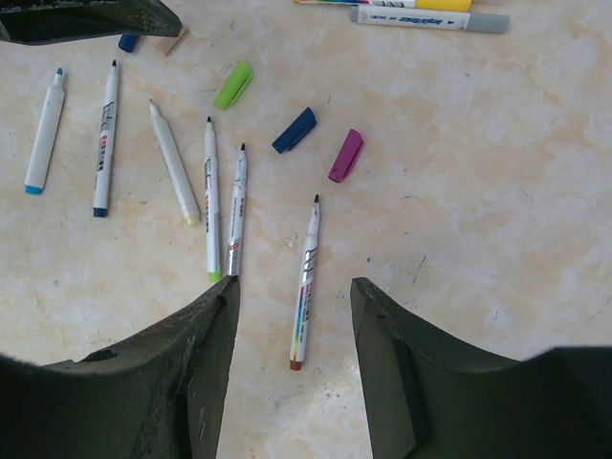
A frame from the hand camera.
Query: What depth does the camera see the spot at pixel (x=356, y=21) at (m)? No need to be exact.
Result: Its depth is about 0.30 meters.
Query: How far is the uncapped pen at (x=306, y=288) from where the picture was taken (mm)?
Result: I'd say 285 millimeters.
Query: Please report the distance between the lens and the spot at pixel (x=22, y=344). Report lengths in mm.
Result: I'd estimate 313 millimeters.
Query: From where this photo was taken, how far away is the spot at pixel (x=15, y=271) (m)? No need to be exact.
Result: Roughly 0.32 meters.
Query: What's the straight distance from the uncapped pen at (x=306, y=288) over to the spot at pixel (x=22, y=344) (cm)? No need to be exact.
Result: Approximately 25 centimeters.
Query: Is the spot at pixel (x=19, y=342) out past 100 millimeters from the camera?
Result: yes
